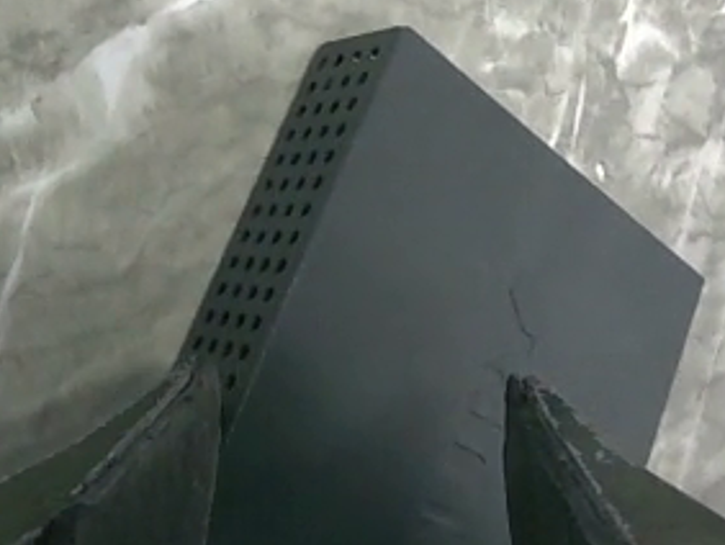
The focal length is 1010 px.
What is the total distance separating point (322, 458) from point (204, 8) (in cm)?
7.9

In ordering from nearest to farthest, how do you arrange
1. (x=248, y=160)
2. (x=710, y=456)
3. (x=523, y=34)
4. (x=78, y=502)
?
(x=78, y=502) < (x=248, y=160) < (x=523, y=34) < (x=710, y=456)

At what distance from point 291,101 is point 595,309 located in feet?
0.238

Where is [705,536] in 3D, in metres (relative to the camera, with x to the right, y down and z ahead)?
(0.030, 0.023, 0.085)

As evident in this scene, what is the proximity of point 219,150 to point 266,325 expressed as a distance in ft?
0.122

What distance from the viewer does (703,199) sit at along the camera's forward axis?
0.862 feet

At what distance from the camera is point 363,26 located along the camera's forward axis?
0.637ft

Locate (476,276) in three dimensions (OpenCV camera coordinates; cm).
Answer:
(2.1, 0.1, 18.0)

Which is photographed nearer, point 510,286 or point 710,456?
point 510,286

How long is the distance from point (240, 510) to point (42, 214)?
5.5 cm

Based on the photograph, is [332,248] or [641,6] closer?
[332,248]

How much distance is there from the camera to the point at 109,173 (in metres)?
0.164

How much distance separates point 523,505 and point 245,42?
0.097 m

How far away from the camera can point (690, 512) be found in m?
0.091

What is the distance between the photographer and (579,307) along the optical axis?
0.197m

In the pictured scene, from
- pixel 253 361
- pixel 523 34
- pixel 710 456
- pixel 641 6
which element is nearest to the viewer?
pixel 253 361

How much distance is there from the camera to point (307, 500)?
15.9 cm

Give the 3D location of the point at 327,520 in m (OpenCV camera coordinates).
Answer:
(-0.005, 0.040, 0.162)

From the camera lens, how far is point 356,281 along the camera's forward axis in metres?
0.164

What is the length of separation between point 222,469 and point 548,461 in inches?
2.35

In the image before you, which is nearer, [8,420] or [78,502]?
[78,502]

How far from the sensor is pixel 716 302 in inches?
10.57

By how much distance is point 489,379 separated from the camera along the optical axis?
0.601ft
